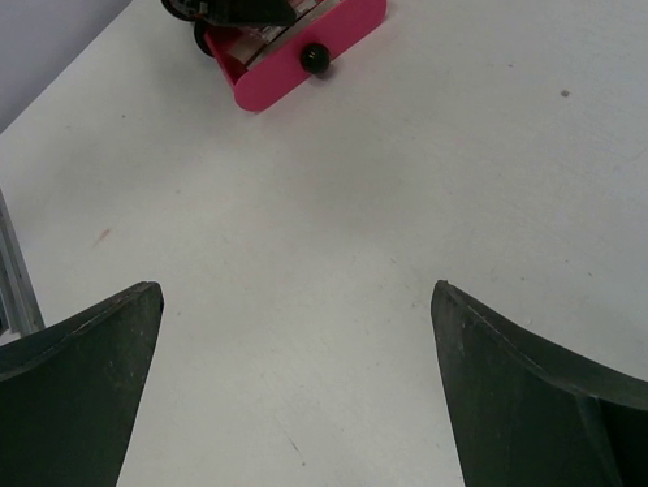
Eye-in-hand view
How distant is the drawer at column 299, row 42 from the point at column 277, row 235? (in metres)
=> 0.193 metres
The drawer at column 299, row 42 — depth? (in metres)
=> 0.492 metres
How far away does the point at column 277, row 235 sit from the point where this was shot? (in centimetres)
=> 45.1 centimetres
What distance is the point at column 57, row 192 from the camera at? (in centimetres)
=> 65.6 centimetres
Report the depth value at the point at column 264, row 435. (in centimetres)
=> 36.9 centimetres
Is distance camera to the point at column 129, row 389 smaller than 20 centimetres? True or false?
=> True
